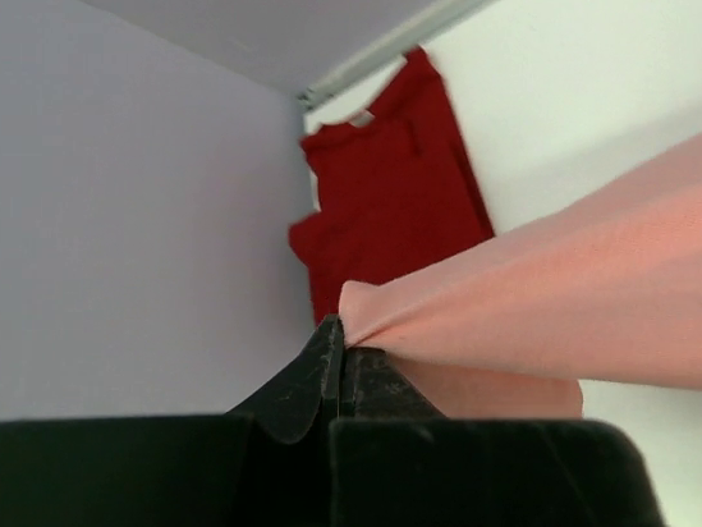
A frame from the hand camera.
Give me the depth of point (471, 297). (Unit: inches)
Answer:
4.8 in
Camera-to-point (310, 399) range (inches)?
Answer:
3.3 in
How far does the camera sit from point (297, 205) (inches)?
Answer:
24.8 in
